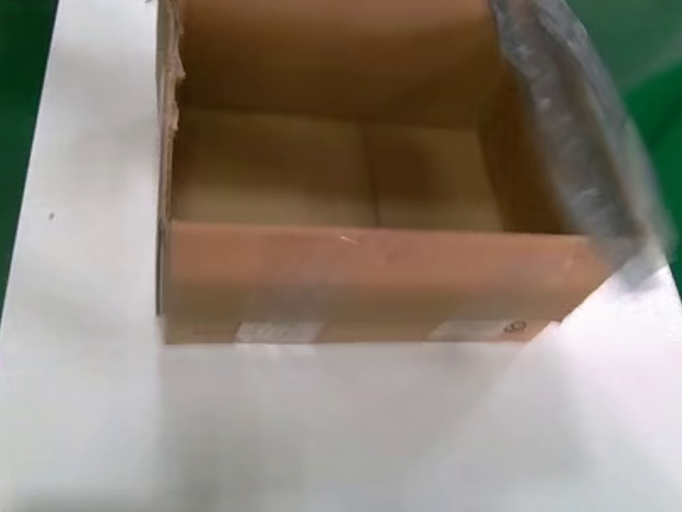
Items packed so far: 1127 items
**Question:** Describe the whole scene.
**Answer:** An open brown cardboard box with nothing visible inside rests on a white surface, seen from above. Shiny, translucent greyish plastic hangs over its right side, blurred. Green areas are visible in the background at the upper corners.

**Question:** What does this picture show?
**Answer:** An open, empty cardboard box sits on a white surface, with a blurry piece of clear or greyish plastic at its right side.

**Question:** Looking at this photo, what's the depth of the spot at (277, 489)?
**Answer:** ~452 millimeters.

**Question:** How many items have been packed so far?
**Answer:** 1127 items

